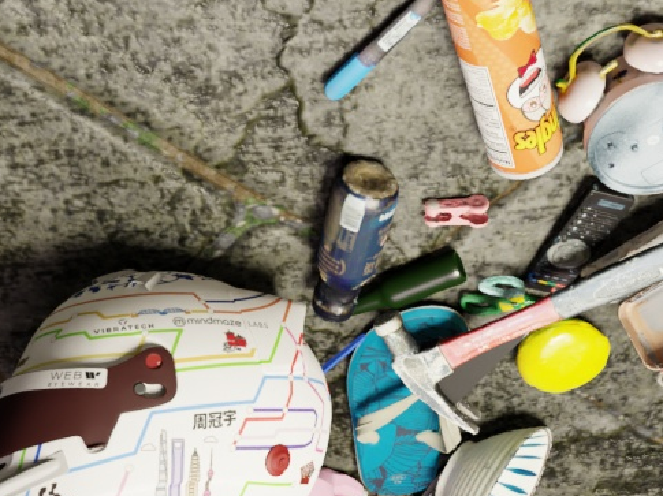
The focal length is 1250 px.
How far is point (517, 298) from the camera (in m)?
1.169
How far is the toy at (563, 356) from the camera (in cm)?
123.0
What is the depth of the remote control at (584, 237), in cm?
113.1
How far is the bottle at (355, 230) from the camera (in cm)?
108.2
